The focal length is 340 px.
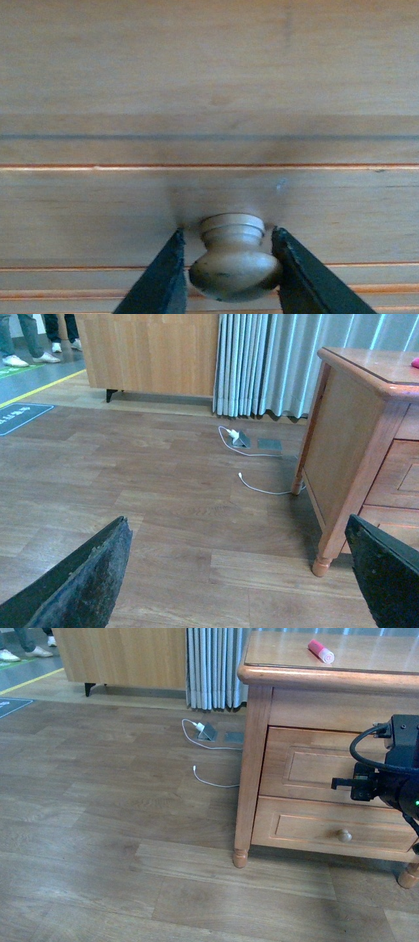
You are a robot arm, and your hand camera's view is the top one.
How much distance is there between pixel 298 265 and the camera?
7.6 centimetres

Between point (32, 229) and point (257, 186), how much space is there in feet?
0.203

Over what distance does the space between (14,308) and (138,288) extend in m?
0.143

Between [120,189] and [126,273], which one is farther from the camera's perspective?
[126,273]

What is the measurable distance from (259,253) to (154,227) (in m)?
0.029

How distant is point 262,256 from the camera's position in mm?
84

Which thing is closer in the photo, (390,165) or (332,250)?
(390,165)

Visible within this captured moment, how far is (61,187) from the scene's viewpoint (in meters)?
0.073

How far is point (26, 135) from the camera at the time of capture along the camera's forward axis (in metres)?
0.062

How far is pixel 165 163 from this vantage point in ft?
0.228

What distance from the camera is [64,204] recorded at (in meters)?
0.079

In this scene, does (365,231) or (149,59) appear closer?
(149,59)

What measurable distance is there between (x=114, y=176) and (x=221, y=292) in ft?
0.132

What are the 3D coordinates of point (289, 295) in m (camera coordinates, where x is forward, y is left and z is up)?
(0.081, -0.019, -0.033)

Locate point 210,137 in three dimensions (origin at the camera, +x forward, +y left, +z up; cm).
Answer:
(6.4, 0.0, 0.4)

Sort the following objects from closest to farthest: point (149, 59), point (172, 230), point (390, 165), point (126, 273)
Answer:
1. point (149, 59)
2. point (390, 165)
3. point (172, 230)
4. point (126, 273)

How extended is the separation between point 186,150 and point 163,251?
0.088 feet

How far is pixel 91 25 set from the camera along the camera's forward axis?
49 mm

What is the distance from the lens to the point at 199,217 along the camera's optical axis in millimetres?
90

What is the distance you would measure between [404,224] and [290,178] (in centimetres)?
4.6

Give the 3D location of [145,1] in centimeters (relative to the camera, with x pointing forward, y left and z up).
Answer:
(4.7, 0.9, 2.2)

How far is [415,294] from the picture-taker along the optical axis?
0.174m

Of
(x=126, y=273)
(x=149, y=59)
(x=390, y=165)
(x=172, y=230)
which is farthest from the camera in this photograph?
(x=126, y=273)
